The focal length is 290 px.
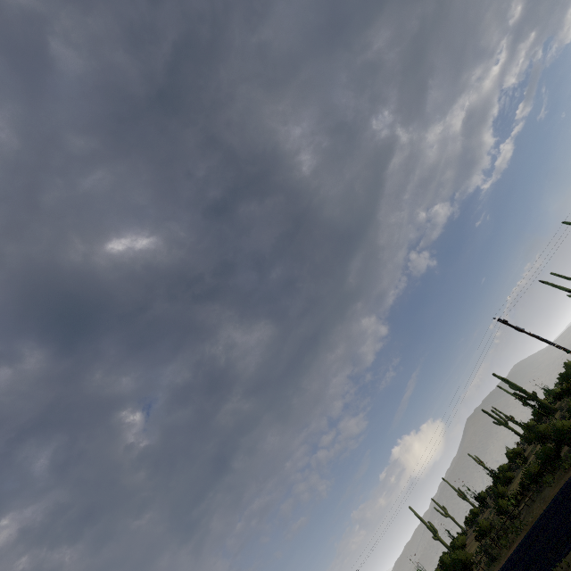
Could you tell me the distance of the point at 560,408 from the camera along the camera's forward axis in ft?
120

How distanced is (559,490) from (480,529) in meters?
19.8

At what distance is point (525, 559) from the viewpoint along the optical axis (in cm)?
1625

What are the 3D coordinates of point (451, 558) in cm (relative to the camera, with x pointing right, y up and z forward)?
(2166, -3547, 3716)

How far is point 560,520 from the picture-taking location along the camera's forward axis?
49.3 ft

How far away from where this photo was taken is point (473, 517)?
5328 centimetres

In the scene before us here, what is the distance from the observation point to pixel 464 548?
46.7 metres

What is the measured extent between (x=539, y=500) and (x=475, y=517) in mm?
45206

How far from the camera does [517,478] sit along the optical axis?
1528 inches

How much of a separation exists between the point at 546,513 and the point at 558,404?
38536mm

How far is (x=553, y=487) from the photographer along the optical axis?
20203 millimetres

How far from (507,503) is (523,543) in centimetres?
1380

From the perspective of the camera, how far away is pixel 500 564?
20922mm

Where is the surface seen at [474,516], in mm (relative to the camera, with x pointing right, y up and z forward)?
(35071, -42865, 53062)

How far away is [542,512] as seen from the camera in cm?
1930

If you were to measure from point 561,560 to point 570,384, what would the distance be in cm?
3658

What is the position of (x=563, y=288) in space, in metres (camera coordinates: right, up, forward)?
(43.26, -0.49, 44.44)
